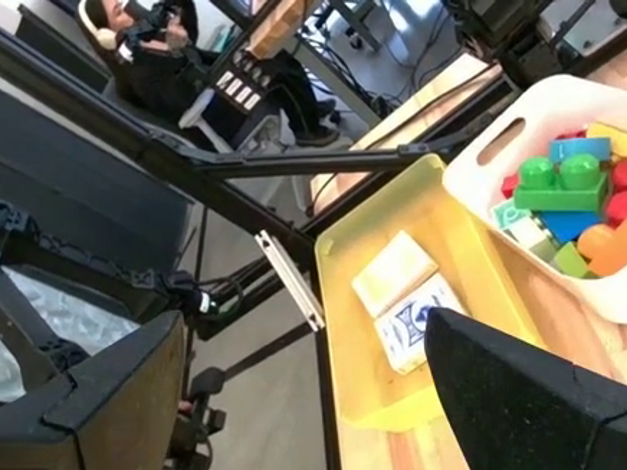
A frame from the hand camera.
Prompt: Please work out how wide the green block at (568, 191) is.
Response: Somewhere near 3.9 centimetres.

